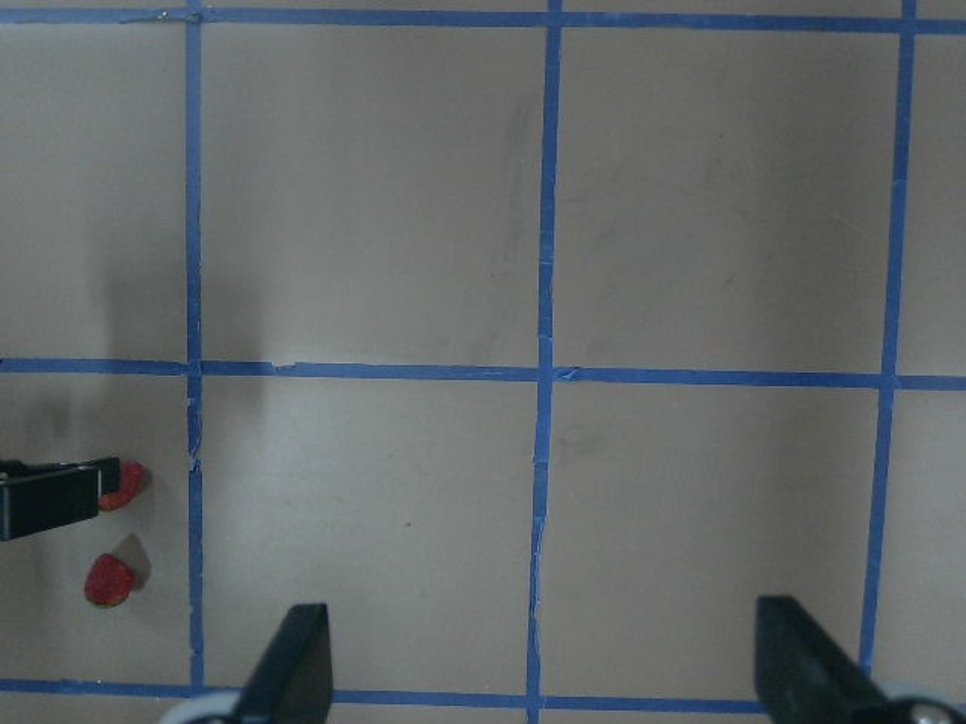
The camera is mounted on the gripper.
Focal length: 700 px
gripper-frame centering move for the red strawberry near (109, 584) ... left 26.8 centimeters; down 12.3 centimeters
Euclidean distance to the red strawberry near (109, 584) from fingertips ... 41.8 centimeters
